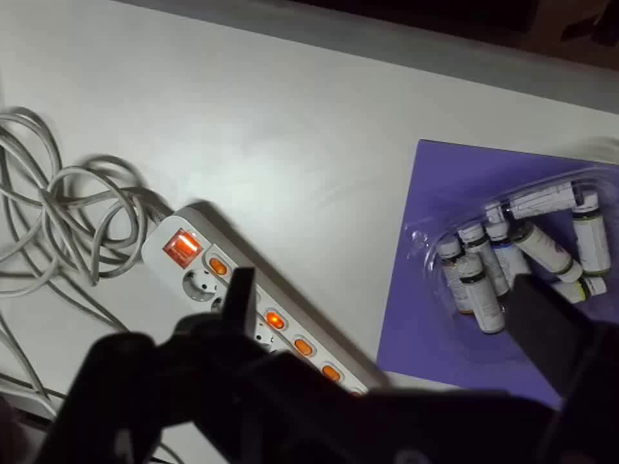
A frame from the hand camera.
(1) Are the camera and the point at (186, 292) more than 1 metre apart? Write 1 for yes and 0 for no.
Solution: 0
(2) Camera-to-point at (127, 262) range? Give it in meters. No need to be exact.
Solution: Approx. 0.51 metres.
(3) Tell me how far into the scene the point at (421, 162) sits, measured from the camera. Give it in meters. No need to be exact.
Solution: Approx. 0.46 metres.
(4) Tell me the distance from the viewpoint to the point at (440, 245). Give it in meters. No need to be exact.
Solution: Approx. 0.47 metres.
